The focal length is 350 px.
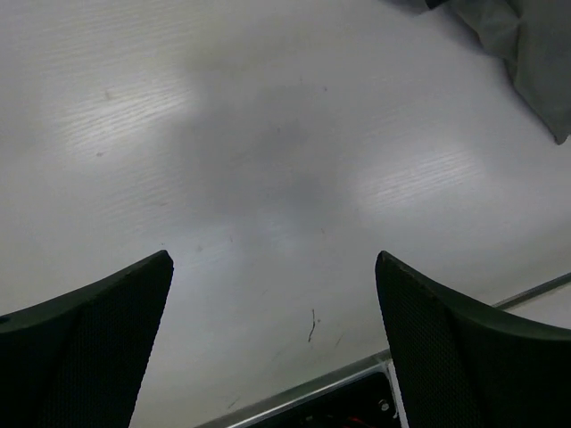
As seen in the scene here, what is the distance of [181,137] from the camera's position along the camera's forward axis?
0.277 meters

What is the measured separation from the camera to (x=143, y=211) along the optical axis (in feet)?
0.949

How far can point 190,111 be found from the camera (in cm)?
27.3

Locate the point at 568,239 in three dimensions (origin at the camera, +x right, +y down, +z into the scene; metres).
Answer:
(0.324, 0.025, 0.397)

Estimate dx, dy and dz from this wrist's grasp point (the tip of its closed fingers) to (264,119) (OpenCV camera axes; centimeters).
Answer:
(-1.1, -9.6, 13.6)

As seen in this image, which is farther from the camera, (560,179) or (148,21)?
(560,179)

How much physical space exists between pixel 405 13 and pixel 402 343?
0.897 ft

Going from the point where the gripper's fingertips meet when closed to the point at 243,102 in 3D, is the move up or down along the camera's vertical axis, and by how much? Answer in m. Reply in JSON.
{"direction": "up", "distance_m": 0.108}

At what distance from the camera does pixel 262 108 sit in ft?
0.927

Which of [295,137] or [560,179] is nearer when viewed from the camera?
[295,137]

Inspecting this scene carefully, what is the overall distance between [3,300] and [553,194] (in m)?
0.537

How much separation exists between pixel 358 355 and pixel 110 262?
10.72 inches

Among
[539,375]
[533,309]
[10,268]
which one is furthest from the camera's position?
[533,309]

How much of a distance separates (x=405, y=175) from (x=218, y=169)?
172mm

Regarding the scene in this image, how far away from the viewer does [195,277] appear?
0.317 metres

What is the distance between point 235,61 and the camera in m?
0.268

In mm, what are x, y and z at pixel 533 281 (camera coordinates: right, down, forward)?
(290, 75, 407)

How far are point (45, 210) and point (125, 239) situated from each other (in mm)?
62

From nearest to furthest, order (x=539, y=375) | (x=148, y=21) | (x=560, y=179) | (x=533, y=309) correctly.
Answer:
1. (x=539, y=375)
2. (x=148, y=21)
3. (x=560, y=179)
4. (x=533, y=309)

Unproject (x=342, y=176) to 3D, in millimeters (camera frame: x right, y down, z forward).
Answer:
(51, -36, 315)

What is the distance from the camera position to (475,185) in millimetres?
347

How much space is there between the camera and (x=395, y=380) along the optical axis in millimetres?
397

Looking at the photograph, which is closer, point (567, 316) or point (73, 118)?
point (73, 118)

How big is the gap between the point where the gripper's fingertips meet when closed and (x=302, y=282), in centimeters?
19.9

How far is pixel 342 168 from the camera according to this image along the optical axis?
31.3 cm

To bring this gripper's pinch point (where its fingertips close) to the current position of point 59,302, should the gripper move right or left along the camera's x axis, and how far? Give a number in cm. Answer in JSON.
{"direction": "left", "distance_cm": 5.3}

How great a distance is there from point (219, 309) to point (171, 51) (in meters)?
0.225
